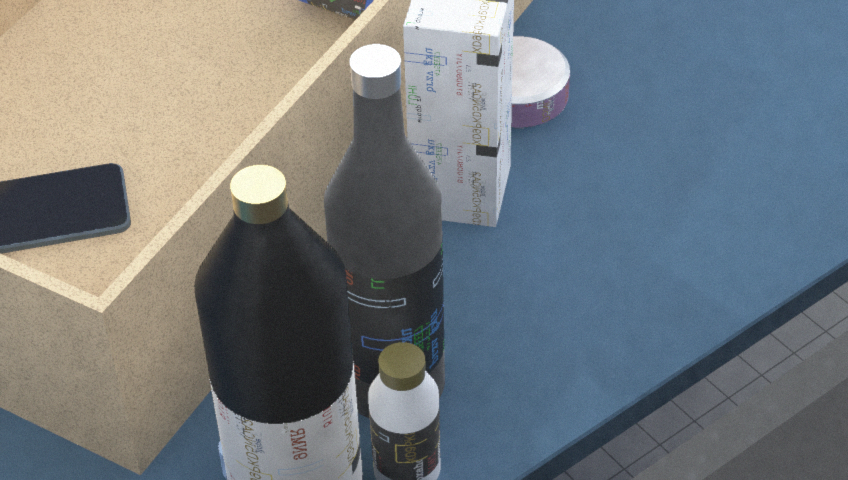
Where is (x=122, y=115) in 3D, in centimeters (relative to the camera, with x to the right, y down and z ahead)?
(-25.3, -10.5, 142.5)

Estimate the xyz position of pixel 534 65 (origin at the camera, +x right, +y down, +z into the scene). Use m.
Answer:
(0.092, -0.145, 1.409)

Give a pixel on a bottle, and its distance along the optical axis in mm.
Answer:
(278, 341), 952 mm

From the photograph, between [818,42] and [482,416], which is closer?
[482,416]

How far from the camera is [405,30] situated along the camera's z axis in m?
1.203

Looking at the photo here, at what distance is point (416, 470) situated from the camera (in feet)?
3.732

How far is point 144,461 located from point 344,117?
293mm

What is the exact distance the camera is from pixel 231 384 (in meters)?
0.990

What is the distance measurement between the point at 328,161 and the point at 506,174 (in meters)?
0.165

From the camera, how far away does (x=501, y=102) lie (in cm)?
125.7

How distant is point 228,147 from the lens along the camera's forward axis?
1.395 m

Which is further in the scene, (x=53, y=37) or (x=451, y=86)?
(x=53, y=37)

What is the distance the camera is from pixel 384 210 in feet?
3.467

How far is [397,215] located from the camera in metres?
1.060

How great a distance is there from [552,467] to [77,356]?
33.6 cm

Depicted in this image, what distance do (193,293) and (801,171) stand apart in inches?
20.38

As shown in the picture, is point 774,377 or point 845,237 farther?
point 774,377

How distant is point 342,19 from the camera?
150.7 centimetres
